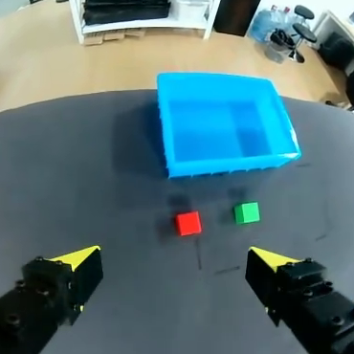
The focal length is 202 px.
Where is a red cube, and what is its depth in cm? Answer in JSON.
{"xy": [187, 223], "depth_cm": 27.9}
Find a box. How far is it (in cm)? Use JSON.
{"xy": [227, 164], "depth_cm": 27.8}
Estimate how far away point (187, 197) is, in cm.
31.9
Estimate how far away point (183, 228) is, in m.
0.276
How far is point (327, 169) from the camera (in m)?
0.377
